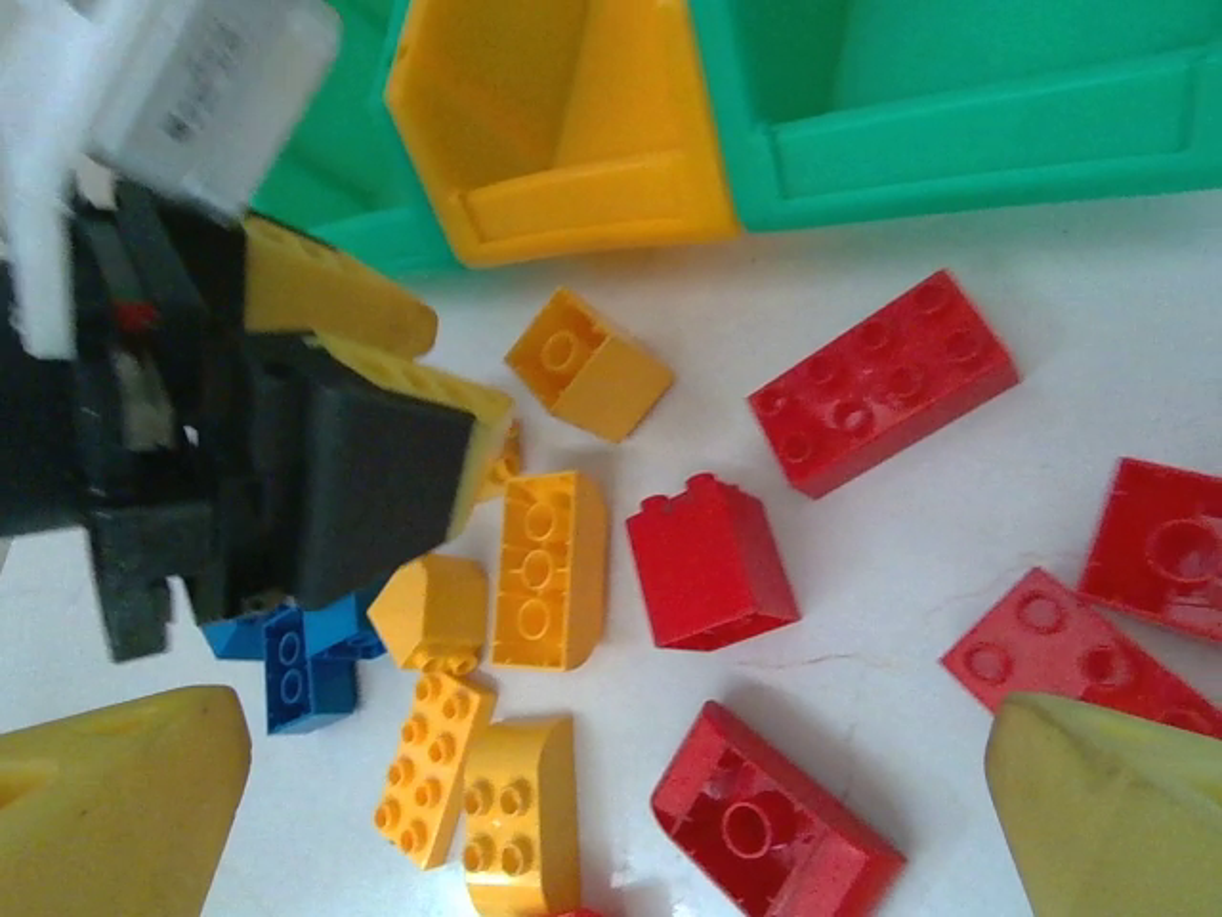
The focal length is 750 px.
Report the longest visible dimension of the red lego near (x=923, y=362). (in centimeters) I'd put the red lego near (x=923, y=362) at 6.1 centimeters.
need width of the red lego near (x=923, y=362)
(in centimeters) Just about 3.4 centimeters.
